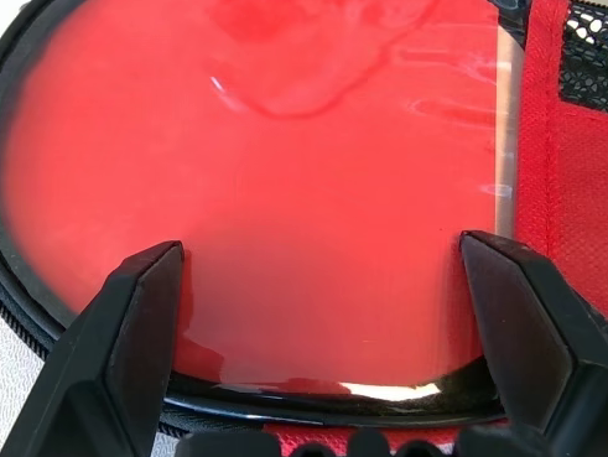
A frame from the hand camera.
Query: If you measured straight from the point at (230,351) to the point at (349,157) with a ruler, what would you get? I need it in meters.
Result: About 0.066 m apart.
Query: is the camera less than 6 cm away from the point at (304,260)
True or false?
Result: False.
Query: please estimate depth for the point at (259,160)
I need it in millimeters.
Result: Its depth is about 141 mm.
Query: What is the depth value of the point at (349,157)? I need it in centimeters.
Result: I'd say 14.5 cm.
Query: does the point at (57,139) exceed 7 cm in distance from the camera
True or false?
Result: True.
